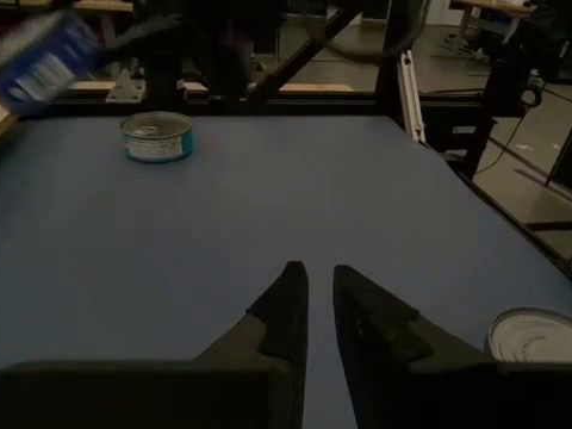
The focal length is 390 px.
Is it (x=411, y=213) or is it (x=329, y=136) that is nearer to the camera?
(x=411, y=213)

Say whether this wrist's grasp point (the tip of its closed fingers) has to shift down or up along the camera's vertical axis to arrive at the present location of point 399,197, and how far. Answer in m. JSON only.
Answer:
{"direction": "up", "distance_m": 0.039}

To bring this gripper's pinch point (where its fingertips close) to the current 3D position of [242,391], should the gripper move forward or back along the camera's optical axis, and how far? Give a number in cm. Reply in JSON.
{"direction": "back", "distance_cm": 7.4}

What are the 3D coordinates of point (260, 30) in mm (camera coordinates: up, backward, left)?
(131, -275, 18)

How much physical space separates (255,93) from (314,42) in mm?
116

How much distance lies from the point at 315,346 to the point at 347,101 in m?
0.490

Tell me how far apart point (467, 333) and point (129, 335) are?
0.234m

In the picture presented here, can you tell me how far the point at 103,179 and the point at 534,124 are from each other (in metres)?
3.778

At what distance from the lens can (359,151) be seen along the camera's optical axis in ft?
1.701

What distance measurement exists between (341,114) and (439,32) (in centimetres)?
511.8

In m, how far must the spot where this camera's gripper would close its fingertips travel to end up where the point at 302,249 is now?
0.230

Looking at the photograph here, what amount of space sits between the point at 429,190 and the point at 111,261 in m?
0.342

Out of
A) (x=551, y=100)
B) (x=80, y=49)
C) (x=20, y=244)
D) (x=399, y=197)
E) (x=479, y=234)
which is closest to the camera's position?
(x=80, y=49)

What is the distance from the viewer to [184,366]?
35 mm

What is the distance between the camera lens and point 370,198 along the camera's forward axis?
421 mm

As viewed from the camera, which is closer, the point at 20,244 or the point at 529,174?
the point at 20,244

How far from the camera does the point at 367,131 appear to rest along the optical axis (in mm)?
583

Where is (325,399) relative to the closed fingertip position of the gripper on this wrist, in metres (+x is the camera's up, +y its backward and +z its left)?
(-0.088, -0.114, -0.012)

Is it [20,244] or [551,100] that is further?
[551,100]

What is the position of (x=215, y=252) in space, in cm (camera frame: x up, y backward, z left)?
(-3.2, -32.8, 6.0)

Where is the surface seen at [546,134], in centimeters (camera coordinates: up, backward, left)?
(65.8, -311.3, -212.9)

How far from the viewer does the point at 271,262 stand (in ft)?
1.058

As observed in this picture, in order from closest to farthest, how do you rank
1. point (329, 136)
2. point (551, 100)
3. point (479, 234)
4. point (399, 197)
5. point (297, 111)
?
point (479, 234), point (399, 197), point (329, 136), point (297, 111), point (551, 100)

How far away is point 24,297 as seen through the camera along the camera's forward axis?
0.891 ft

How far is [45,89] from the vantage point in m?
0.246

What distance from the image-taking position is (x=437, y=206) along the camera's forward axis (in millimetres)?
416

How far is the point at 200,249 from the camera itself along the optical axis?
12.97 inches
